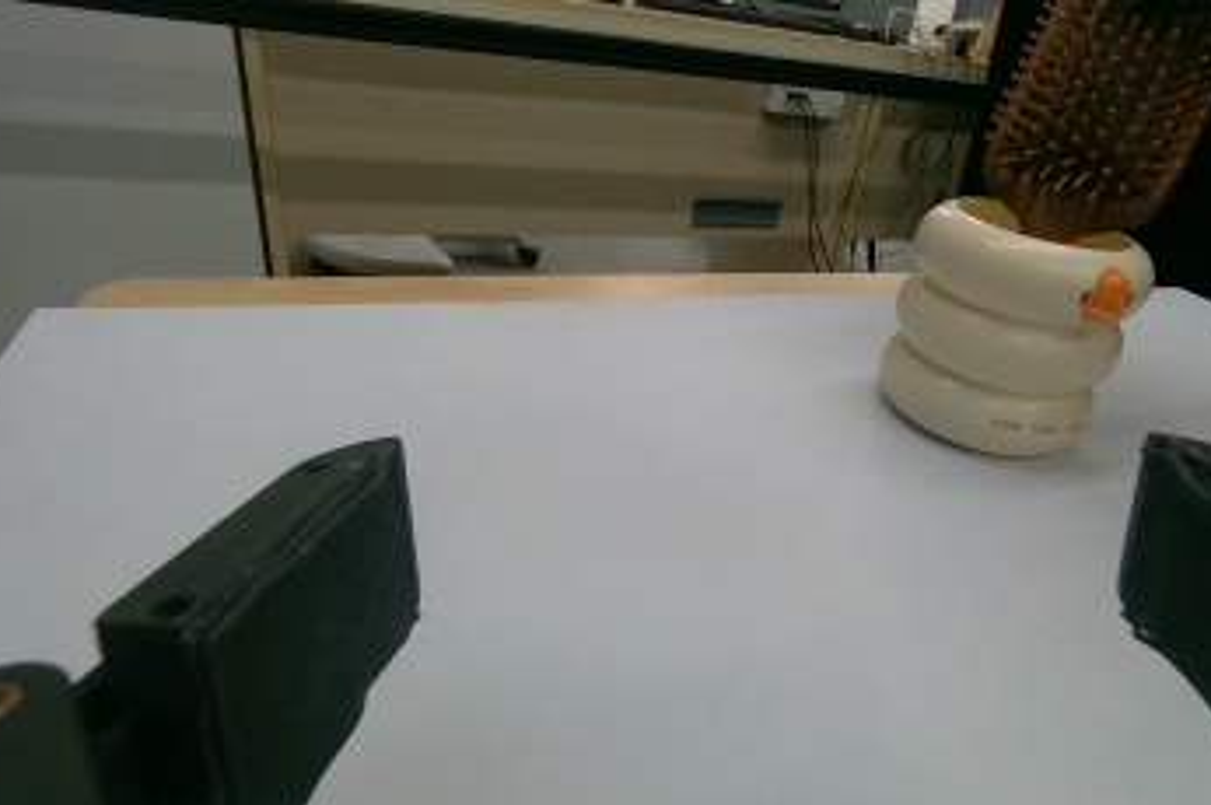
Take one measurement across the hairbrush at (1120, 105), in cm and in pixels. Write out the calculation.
True size: about 8.1 cm
Edge pixels: (1024, 57), (1196, 144)
Size in the image = sqrt((1196 - 1024)^2 + (144 - 57)^2) = 193 px
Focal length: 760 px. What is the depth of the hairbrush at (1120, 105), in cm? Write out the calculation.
Depth = focal length * true size / size in the image = 760 * 8.1 / 193 = 31.9 cm
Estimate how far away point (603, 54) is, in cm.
107.4
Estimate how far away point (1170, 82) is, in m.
0.313
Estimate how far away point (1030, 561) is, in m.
0.282
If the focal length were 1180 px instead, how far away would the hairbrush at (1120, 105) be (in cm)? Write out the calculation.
Depth = focal length * true size / size in the image = 1180 * 8.1 / 193 = 49.5 cm
